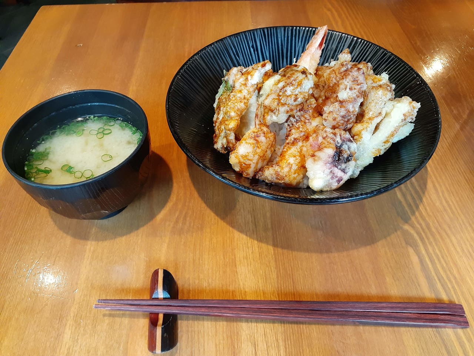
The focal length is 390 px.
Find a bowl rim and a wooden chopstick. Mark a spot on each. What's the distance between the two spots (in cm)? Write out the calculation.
Bowl rim: at (290, 198), depth ≈ 24.5 cm
Wooden chopstick: at (304, 313), depth ≈ 24.3 cm
Offset in the image plane ≈ 7.2 cm
Depth offset = 24.5 − 24.3 = 0.2 cm
Straight-line distance = √(offset in the image plane² + depth offset²) = √(7.2² + 0.2²) = 7.2 cm
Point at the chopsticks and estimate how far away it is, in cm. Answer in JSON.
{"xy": [304, 310], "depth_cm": 24.5}
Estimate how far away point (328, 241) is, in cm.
28.8
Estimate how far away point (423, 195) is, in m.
0.314
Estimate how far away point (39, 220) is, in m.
0.299
